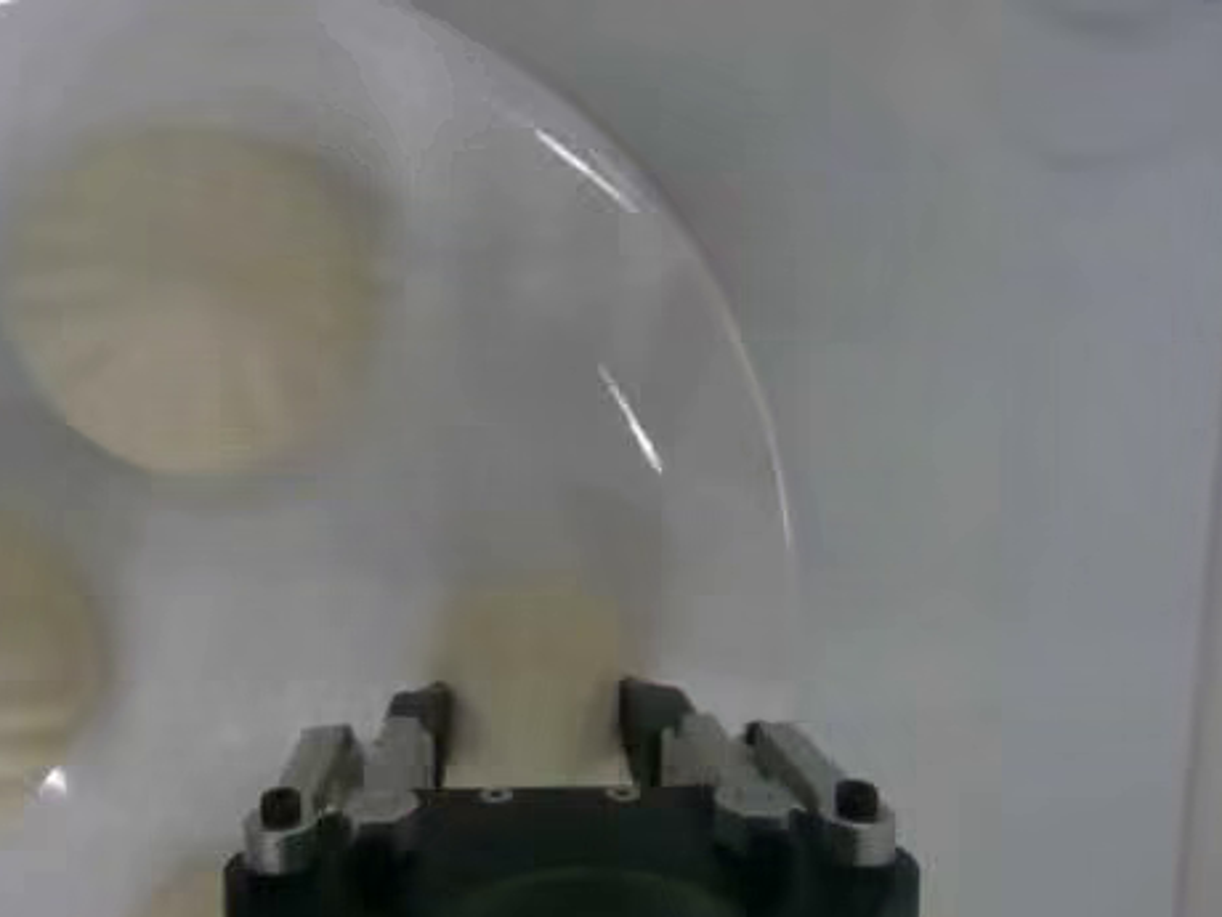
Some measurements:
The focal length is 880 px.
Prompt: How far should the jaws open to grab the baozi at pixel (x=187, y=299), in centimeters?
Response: around 8.7 centimeters

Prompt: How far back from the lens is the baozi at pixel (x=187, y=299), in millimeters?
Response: around 214 millimeters

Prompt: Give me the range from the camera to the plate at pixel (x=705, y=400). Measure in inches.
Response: around 9.5 inches

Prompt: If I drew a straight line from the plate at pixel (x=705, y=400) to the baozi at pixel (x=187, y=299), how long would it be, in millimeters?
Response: around 137 millimeters

